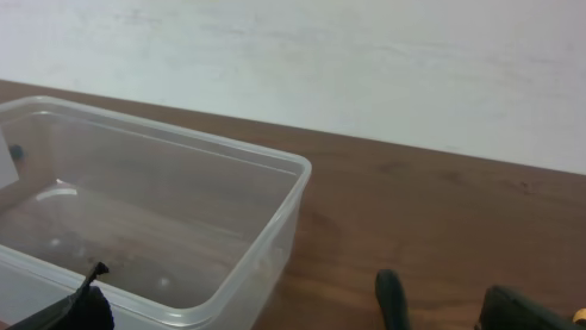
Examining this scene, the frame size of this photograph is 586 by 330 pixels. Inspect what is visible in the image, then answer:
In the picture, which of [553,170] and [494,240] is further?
[553,170]

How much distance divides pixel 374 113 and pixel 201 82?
28.4 centimetres

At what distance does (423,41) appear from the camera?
20.89 inches

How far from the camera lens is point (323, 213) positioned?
1.409 feet

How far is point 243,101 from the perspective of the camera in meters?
0.64

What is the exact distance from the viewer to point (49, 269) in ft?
0.65

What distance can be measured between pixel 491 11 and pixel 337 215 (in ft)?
1.08

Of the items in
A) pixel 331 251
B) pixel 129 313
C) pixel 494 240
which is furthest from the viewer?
pixel 494 240

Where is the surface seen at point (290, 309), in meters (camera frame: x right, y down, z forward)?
(-0.002, 0.117, 0.309)

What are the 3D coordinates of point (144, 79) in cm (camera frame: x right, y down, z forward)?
(-25.4, -14.7, 66.5)

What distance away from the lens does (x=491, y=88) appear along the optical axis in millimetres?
538

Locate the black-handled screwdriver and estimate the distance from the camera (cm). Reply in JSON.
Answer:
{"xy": [394, 322], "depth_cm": 28.9}

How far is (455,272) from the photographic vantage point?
1.184 feet

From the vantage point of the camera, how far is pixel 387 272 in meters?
0.34

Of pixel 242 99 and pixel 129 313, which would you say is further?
pixel 242 99

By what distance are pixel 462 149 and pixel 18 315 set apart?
569 millimetres

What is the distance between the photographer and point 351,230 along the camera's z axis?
407 mm

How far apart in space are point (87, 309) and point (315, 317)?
24.4cm
